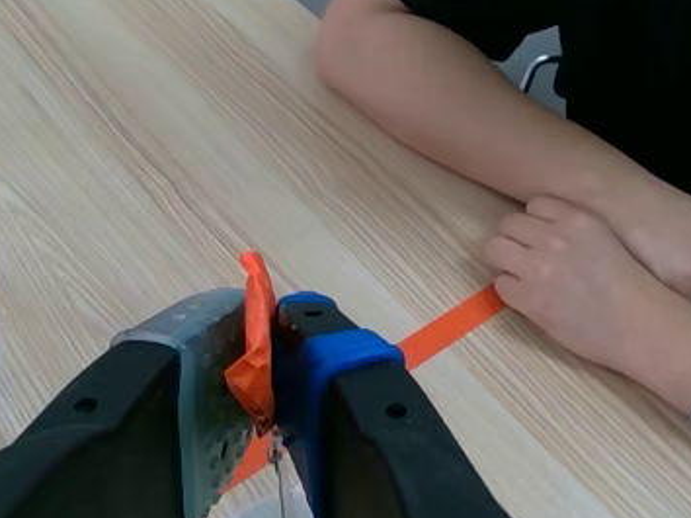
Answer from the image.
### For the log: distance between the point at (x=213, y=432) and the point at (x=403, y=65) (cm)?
46.9

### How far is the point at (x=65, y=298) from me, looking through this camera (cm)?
47.7

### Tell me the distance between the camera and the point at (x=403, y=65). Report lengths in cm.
55.1

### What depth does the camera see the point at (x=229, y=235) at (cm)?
52.2

